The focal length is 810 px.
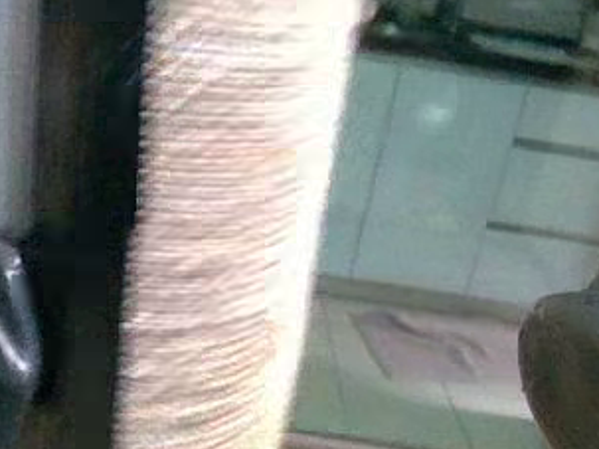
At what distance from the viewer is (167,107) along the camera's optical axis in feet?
0.266

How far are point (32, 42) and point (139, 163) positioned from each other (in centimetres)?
1.7

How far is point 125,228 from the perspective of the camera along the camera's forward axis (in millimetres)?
83

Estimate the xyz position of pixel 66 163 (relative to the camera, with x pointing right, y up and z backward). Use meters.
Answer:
(-0.024, 0.006, -0.083)

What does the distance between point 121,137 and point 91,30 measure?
0.011 meters

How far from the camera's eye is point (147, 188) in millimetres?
82

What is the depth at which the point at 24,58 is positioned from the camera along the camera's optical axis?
0.274 feet

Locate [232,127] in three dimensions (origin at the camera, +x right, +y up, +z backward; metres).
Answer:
(-0.007, 0.010, -0.085)

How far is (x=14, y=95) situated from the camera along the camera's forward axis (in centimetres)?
8.6

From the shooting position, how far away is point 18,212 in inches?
3.53

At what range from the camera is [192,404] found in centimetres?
9.7

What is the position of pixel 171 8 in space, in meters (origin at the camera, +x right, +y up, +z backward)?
(-0.013, 0.021, -0.079)

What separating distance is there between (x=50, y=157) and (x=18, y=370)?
0.023 m

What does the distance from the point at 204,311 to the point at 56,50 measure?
0.033m

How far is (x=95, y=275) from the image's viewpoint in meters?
0.085

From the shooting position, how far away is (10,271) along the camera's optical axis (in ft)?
0.281
